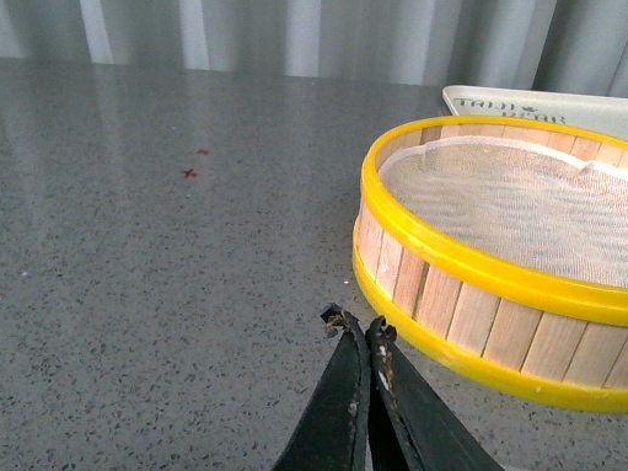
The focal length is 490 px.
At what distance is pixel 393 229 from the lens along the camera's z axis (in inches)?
9.45

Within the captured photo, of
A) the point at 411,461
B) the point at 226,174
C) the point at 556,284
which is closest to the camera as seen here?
the point at 411,461

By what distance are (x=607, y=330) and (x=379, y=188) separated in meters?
0.12

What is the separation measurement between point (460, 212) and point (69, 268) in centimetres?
24.6

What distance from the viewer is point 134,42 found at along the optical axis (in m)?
0.69

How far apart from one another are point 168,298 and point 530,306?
18.5 cm

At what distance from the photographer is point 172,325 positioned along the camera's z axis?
0.26 m

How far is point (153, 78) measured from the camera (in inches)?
26.64

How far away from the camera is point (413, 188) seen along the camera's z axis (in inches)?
13.20

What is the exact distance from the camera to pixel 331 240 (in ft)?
1.10

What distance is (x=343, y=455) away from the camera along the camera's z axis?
6.5 cm

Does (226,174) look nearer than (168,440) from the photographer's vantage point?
No

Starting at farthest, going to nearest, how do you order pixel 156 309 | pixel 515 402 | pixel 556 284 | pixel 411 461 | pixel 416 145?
pixel 416 145
pixel 156 309
pixel 515 402
pixel 556 284
pixel 411 461

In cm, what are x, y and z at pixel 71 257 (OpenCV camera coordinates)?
(-15.0, 1.4, 30.2)

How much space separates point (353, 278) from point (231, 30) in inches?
19.81

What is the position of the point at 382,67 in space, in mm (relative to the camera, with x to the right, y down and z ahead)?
(97, -237, 694)

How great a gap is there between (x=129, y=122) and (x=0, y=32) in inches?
13.59

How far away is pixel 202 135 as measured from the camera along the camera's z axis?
1.620 ft

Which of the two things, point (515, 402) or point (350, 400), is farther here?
point (515, 402)

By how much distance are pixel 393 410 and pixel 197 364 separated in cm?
17.6

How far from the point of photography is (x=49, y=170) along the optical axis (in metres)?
0.41

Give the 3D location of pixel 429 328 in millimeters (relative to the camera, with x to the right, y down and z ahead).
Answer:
(57, 46, 241)

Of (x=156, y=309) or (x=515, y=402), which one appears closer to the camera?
(x=515, y=402)
